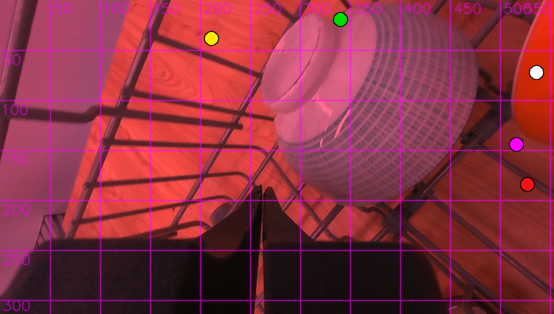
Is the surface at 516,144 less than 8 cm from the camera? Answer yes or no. No
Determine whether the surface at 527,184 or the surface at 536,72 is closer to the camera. The surface at 536,72
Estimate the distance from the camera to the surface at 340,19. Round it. About 13 cm
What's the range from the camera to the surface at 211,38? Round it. About 33 cm
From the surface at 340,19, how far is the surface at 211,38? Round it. About 23 cm
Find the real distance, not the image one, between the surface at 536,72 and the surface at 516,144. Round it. About 11 cm
